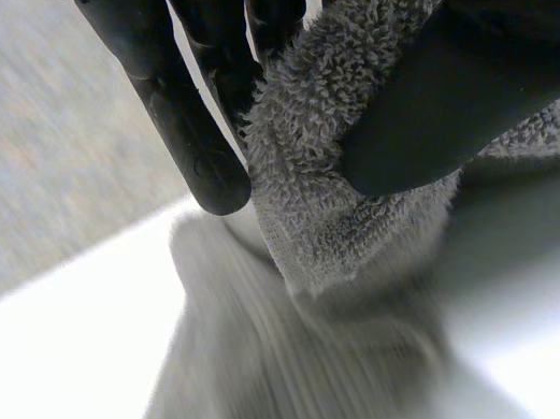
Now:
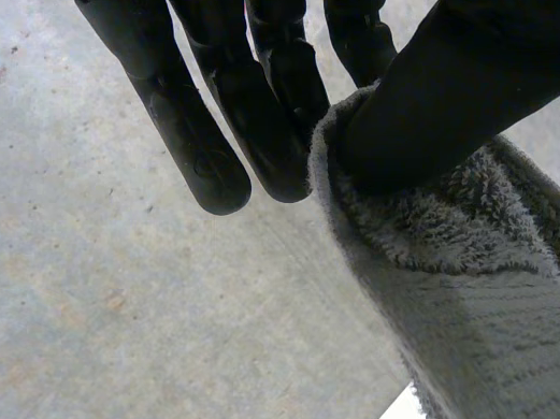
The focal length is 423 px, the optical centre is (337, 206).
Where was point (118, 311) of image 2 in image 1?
out of view
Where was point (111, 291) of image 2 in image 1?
out of view
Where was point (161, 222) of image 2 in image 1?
out of view
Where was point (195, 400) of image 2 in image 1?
[19, 72]
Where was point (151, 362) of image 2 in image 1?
out of view
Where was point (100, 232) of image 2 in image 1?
out of view
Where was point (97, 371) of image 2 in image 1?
out of view
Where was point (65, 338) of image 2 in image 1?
out of view
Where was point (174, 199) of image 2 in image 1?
out of view
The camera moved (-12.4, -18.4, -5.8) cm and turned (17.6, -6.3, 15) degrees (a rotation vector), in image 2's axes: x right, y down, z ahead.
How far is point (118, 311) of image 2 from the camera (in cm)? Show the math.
Same point in image 1: out of view, so can't triangulate
Depth ≈ 59.6 cm
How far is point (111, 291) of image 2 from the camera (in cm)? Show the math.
Same point in image 1: out of view, so can't triangulate
Depth ≈ 59.7 cm
